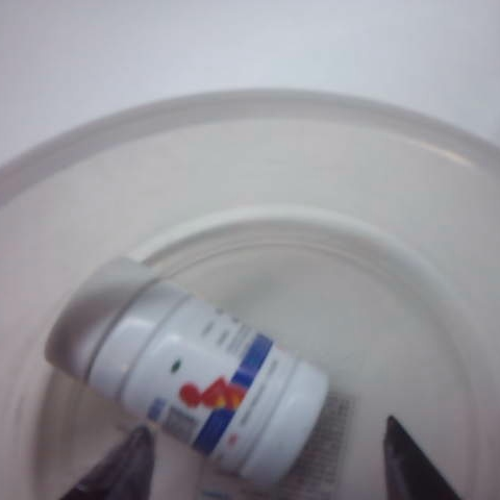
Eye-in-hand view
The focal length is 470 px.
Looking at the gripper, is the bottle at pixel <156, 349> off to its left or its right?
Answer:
Left
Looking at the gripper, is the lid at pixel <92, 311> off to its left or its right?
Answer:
Left
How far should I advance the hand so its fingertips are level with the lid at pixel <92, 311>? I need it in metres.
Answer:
0.022 m
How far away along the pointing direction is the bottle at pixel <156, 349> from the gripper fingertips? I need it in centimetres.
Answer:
1.7 cm
